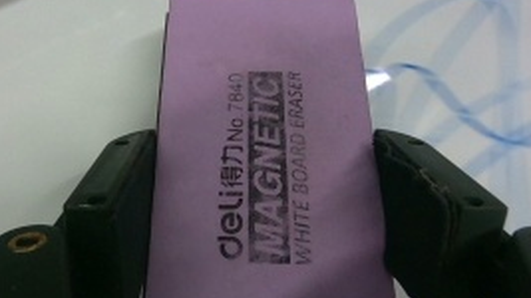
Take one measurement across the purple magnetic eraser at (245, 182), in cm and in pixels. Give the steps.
Physical size ≈ 4.4 cm
Opposite edges: (156, 182), (376, 182)
Size in the image = 376 - 156 = 220 px
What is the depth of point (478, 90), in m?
0.137
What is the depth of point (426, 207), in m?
0.072
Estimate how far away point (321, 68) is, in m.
0.097
